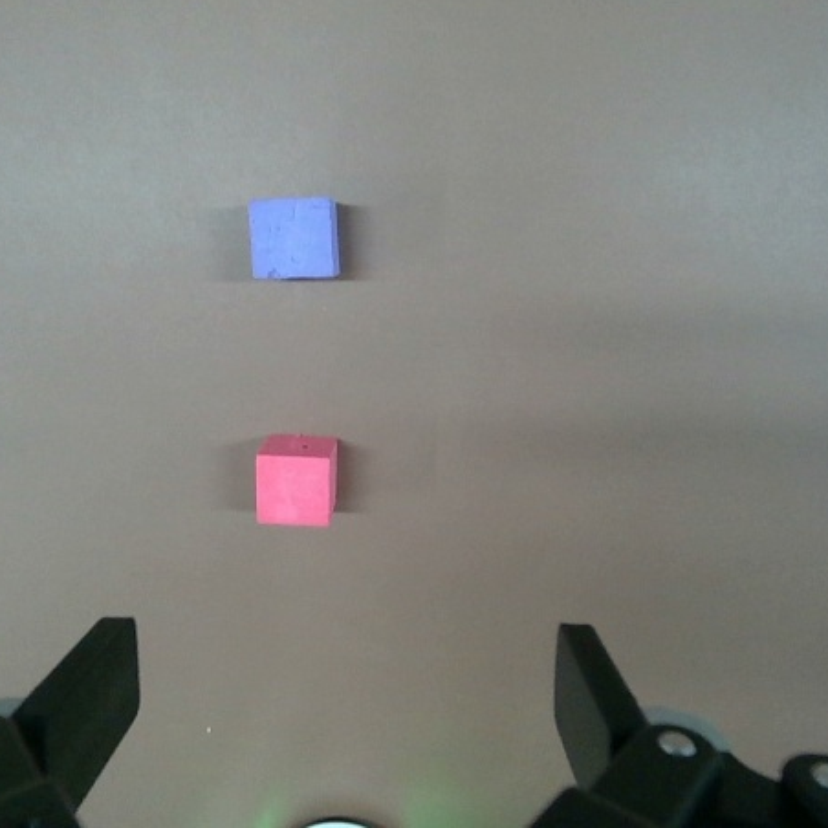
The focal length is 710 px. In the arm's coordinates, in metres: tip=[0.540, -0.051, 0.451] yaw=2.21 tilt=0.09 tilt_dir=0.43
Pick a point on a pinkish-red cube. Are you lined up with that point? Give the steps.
Pinkish-red cube: at (297, 482)
Where the gripper would land: (390, 374)
Error right in the image ≈ -0.076 m
Error up in the image ≈ -0.078 m
Image right, in the arm's axes = (cos(yaw), sin(yaw)) = (cos(2.21), sin(2.21)) = (-0.597, 0.803)
Image up, in the arm's axes = (-sin(yaw), cos(yaw)) = (-0.803, -0.597)
Move = error right × image right + error up × image up = -0.076 × (-0.597, 0.803) + (-0.078) × (-0.803, -0.597) = (0.108, -0.014) m
New position = tip + move = (0.540, -0.051) + (0.108, -0.014) = (0.648, -0.065) m
Length of the move = √(0.108² + (-0.014)²) = 0.109 m
Lined up (within 0.02 m)? 0.109 ≥ 0.02, so no
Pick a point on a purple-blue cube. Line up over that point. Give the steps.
Purple-blue cube: at (294, 239)
Where the gripper would land: (390, 374)
Error right in the image ≈ -0.070 m
Error up in the image ≈ 0.114 m
Image right, in the arm's axes = (cos(yaw), sin(yaw)) = (cos(2.21), sin(2.21)) = (-0.597, 0.803)
Image up, in the arm's axes = (-sin(yaw), cos(yaw)) = (-0.803, -0.597)
Move = error right × image right + error up × image up = -0.070 × (-0.597, 0.803) + 0.114 × (-0.803, -0.597) = (-0.050, -0.124) m
New position = tip + move = (0.540, -0.051) + (-0.050, -0.124) = (0.490, -0.175) m
Length of the move = √((-0.050)² + (-0.124)²) = 0.134 m
Lined up already (within 0.02 m)? 0.134 ≥ 0.02, so no
